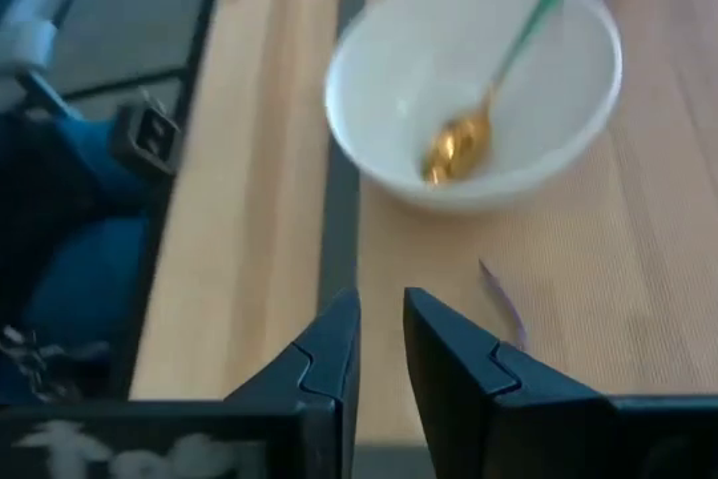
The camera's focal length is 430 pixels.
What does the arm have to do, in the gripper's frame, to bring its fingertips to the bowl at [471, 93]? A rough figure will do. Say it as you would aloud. Right seven centimetres; up four centimetres; forward twenty-one centimetres.
